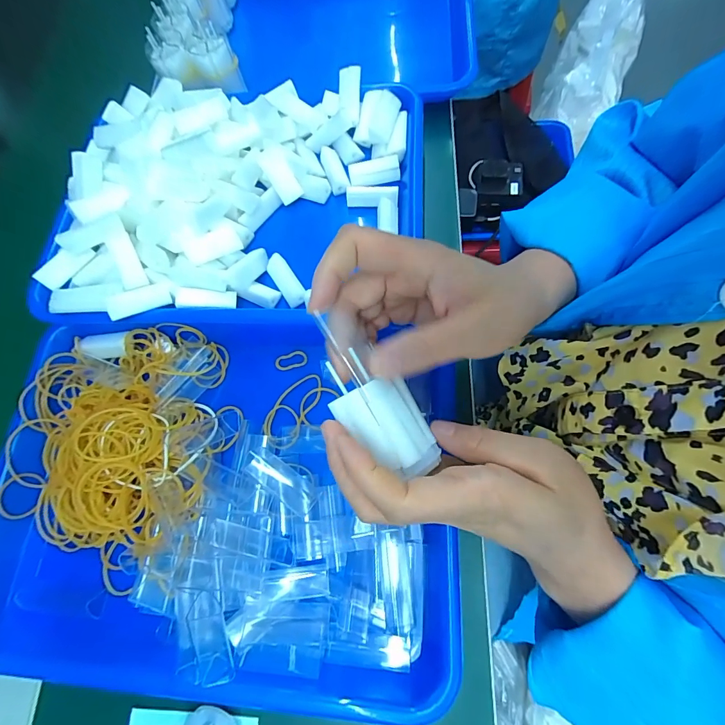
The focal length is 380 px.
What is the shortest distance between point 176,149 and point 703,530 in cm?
42.0

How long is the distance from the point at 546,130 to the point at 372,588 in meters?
0.767

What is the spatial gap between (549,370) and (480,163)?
1.855ft

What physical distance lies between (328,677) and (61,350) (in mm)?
311

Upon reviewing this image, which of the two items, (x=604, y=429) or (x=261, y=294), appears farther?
(x=261, y=294)

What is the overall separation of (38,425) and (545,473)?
0.358 meters

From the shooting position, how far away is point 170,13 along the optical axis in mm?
377

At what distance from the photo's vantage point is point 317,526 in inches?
10.24

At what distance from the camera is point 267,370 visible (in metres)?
0.310

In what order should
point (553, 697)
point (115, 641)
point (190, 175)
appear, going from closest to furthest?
point (553, 697) → point (115, 641) → point (190, 175)

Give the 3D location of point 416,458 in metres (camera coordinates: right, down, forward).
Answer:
(0.026, 0.046, 0.183)

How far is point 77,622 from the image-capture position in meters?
0.255

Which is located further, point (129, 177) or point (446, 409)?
point (129, 177)

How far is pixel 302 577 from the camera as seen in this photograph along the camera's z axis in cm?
25.0

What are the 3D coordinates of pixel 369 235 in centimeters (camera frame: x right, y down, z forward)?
(0.3, -6.2, 18.3)

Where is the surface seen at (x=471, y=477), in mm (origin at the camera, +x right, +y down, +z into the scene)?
(48, 51, 167)

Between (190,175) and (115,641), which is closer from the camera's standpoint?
(115,641)

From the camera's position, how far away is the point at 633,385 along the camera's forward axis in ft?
0.625

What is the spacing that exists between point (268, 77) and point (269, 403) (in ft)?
1.758

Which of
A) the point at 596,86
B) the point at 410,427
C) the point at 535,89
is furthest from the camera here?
the point at 535,89

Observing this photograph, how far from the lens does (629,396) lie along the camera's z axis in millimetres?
191

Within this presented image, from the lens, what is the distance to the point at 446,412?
24.8 centimetres

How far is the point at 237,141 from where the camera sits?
0.341m
